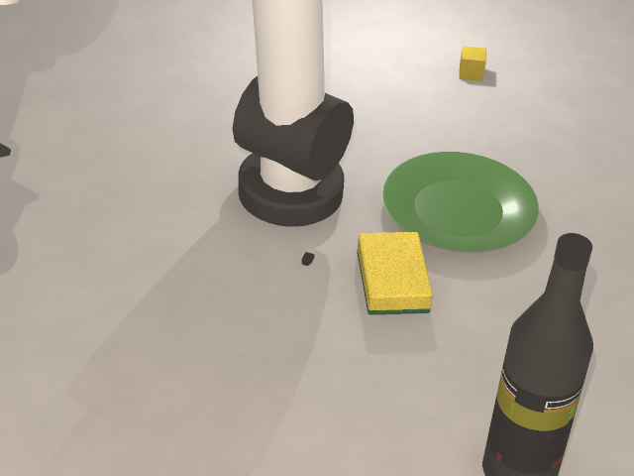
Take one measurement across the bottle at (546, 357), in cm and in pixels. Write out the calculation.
Actual size ≈ 7.4 cm
Edge pixels: (506, 349), (587, 366)
Size in the image = sqrt((587 - 506)^2 + (366 - 349)^2) = 83 px
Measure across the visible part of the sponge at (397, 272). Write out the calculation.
Actual size ≈ 7.5 cm
Edge pixels: (361, 279), (425, 267)
Size in the image = sqrt((425 - 361)^2 + (279 - 267)^2) = 65 px
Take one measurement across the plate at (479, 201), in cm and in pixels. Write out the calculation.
Actual size ≈ 19.4 cm
Edge pixels: (382, 201), (537, 201)
Size in the image = 537 - 382 = 155 px
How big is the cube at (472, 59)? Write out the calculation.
Actual size ≈ 4.5 cm
Edge pixels: (471, 80), (474, 48)
Size in the image = sqrt((474 - 471)^2 + (80 - 48)^2) = 32 px
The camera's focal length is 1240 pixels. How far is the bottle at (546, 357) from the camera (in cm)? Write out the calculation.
Distance = focal length * actual size / size in the image = 1240 * 7.4 / 83 = 110.6 cm
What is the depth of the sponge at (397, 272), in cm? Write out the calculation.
Distance = focal length * actual size / size in the image = 1240 * 7.5 / 65 = 143.1 cm
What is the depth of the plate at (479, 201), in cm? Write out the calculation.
Distance = focal length * actual size / size in the image = 1240 * 19.4 / 155 = 155.2 cm
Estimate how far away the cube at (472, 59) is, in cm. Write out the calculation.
Distance = focal length * actual size / size in the image = 1240 * 4.5 / 32 = 174.4 cm
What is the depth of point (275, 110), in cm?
143.6
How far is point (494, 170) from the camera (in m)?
1.604
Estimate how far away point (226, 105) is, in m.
1.708
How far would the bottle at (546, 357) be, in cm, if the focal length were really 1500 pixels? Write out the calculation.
Distance = focal length * actual size / size in the image = 1500 * 7.4 / 83 = 133.7 cm
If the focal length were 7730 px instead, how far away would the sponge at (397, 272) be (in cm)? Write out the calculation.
Distance = focal length * actual size / size in the image = 7730 * 7.5 / 65 = 891.9 cm
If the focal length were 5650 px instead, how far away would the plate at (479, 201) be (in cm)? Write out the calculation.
Distance = focal length * actual size / size in the image = 5650 * 19.4 / 155 = 707.2 cm
